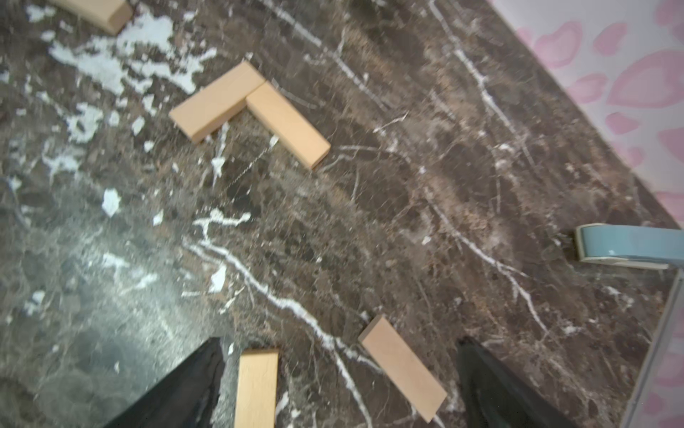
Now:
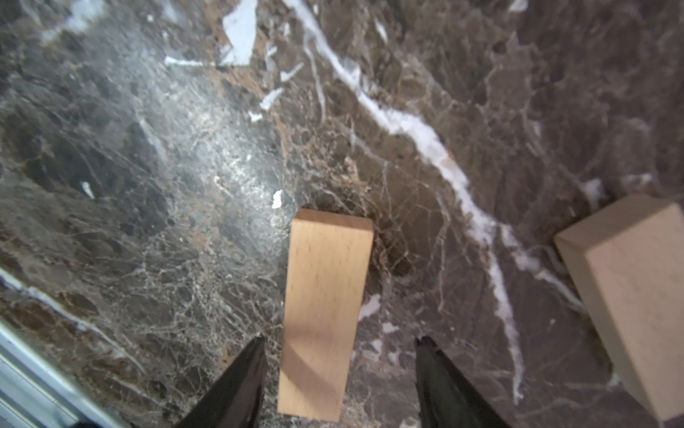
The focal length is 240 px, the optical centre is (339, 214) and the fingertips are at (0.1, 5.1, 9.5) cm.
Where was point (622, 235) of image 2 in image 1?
[371, 332]
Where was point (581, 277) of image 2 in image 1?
[370, 354]
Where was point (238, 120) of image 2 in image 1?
[214, 314]
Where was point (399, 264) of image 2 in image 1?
[294, 370]
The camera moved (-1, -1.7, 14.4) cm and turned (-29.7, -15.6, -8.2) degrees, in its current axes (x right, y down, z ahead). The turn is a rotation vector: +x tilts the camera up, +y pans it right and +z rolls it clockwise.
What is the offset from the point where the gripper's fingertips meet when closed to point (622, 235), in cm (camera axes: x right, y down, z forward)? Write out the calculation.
In image 1: (371, 332)
Lens distortion: small
Without the rotation = (371, 332) rotated by (29.7, 15.6, 8.2) degrees = (427, 210)
Shift in x = 427 - 622 = -195 px
Pixels from centre = 427 - 339 = 88 px
Depth = (focal length * move right - pixels from centre * move ahead) / shift = (240 * (-1) - 88 * 14.4) / (-195) = (-240 - 1267.2) / (-195) = -1507.2 / (-195) = 7.7 cm
Right of the camera = (x - centre x) * depth / focal length = (622 - 339) * 7.7 / 240 = 9.1 cm
Down from the camera = (y - centre y) * depth / focal length = (235 - 214) * 7.7 / 240 = 0.7 cm
Offset = (right, down, depth) - fingertips = (9.1, 0.7, 7.7) - (0.1, 5.1, 9.5) = (9.0, -4.4, -1.8) cm
Would closing now pinch that exact spot? no
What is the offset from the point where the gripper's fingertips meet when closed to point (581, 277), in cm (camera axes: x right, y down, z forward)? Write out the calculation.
In image 1: (370, 354)
Lens distortion: small
Without the rotation = (370, 354) rotated by (29.7, 15.6, 8.2) degrees = (421, 227)
Shift in x = 421 - 581 = -160 px
Pixels from centre = 421 - 339 = 82 px
Depth = (focal length * move right - pixels from centre * move ahead) / shift = (240 * (-1) - 82 * 14.4) / (-160) = (-240 - 1180.8) / (-160) = -1420.8 / (-160) = 8.9 cm
Right of the camera = (x - centre x) * depth / focal length = (581 - 339) * 8.9 / 240 = 9.0 cm
Down from the camera = (y - centre y) * depth / focal length = (277 - 214) * 8.9 / 240 = 2.3 cm
Offset = (right, down, depth) - fingertips = (9.0, 2.3, 8.9) - (0.1, 5.1, 9.5) = (8.9, -2.8, -0.6) cm
Would closing now pinch that exact spot? no
